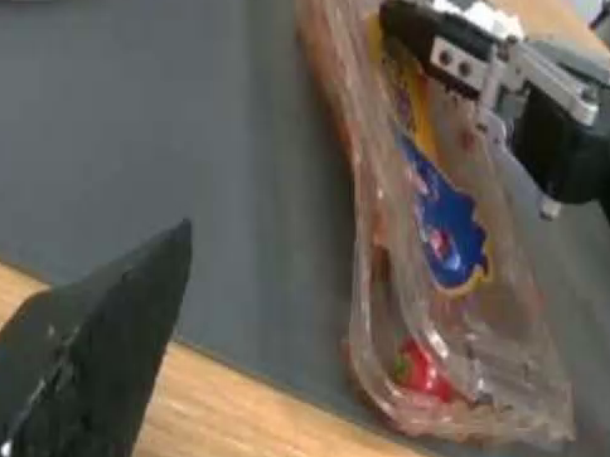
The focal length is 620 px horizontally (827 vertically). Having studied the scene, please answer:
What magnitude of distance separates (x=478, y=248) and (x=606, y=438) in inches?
4.86

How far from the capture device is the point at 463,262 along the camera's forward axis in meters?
0.227

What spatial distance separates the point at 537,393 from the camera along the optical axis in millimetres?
219

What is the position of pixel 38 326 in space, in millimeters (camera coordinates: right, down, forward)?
(-37, 10, 91)

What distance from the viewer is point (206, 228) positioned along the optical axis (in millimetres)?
203

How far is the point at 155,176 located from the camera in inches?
7.91

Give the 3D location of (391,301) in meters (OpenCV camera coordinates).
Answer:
(0.031, 0.019, 0.209)

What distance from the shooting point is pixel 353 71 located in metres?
0.250

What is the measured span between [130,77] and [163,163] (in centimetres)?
2.7

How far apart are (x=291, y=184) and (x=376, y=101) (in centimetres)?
4.3

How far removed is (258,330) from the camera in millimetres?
194

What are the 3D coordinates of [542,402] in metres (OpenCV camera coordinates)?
(0.090, 0.049, 0.218)

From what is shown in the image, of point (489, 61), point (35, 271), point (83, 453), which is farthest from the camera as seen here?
point (489, 61)

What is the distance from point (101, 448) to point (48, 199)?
0.309ft

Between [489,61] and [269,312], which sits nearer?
[269,312]

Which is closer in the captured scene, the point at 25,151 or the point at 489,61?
the point at 25,151

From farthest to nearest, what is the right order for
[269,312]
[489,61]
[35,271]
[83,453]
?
1. [489,61]
2. [269,312]
3. [35,271]
4. [83,453]

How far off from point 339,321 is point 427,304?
3.4 cm

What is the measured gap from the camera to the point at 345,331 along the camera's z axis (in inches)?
8.44

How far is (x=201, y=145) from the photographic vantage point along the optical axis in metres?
0.220

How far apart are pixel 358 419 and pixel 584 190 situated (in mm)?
112

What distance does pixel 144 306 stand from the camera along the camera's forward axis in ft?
0.353

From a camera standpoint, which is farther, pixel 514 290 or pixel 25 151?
pixel 514 290
